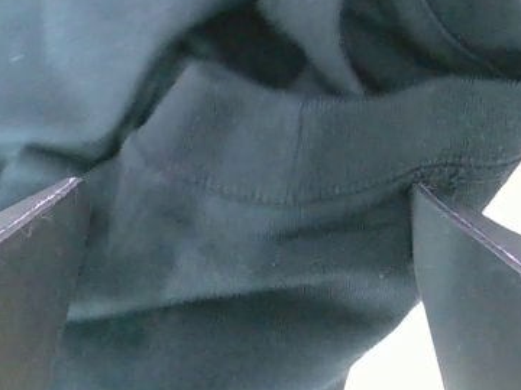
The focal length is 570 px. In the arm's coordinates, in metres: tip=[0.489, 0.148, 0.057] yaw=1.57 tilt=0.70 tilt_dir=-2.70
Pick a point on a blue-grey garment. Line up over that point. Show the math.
Blue-grey garment: pixel (267, 3)
Spot straight below the gripper: (243, 193)
Offset right in the picture ≈ 0.004 m
Offset up in the picture ≈ 0.049 m
Picture right, in the arm's axes = (cos(yaw), sin(yaw)) = (cos(1.57), sin(1.57)) = (0.001, 1.000)
Picture up, in the arm's axes = (-sin(yaw), cos(yaw)) = (-1.000, 0.001)
Move = offset right × picture right + offset up × picture up = 0.004 × (0.001, 1.000) + 0.049 × (-1.000, 0.001) = (-0.049, 0.004) m
Goal = tip + move = (0.489, 0.148) + (-0.049, 0.004) = (0.440, 0.152) m
Length of the move = √((-0.049)² + 0.004²) = 0.049 m
Lined up before the move (within 0.02 m)? 0.049 ≥ 0.02, so no
